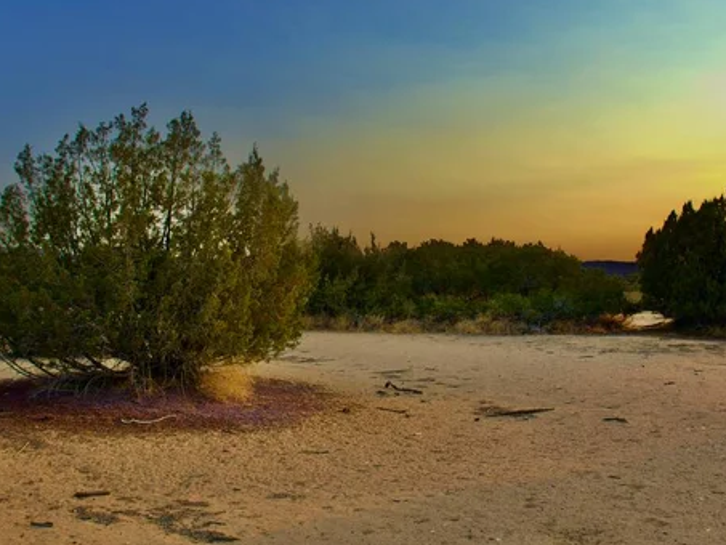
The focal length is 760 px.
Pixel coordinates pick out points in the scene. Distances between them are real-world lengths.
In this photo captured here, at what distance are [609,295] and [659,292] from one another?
6.17 feet

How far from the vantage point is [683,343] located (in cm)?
1657

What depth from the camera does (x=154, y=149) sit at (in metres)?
8.87

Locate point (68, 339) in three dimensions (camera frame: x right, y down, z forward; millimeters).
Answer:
(-3156, 714, 8204)

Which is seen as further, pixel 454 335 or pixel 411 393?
pixel 454 335

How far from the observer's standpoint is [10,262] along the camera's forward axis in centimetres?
863

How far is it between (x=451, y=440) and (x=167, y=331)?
332 cm

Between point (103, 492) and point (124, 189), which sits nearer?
point (103, 492)

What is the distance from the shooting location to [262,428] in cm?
801

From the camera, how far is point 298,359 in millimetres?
14433

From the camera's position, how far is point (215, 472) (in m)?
6.35

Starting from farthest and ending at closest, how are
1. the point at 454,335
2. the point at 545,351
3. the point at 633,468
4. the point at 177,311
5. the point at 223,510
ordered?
1. the point at 454,335
2. the point at 545,351
3. the point at 177,311
4. the point at 633,468
5. the point at 223,510

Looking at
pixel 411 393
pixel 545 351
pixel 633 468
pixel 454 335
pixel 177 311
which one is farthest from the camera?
pixel 454 335

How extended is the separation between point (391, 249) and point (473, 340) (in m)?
11.1

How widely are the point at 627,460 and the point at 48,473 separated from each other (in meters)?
4.88

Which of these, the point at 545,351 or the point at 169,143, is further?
the point at 545,351

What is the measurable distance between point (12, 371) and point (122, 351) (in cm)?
427

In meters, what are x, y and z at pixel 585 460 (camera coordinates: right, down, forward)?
(1.97, 1.66, 6.68)

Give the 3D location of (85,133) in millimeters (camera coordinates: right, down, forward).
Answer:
(-3172, -1585, 8806)

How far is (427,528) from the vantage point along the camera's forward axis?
191 inches

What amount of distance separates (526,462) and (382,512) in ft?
6.21

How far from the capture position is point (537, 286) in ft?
84.7

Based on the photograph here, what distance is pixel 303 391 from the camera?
10.3 meters
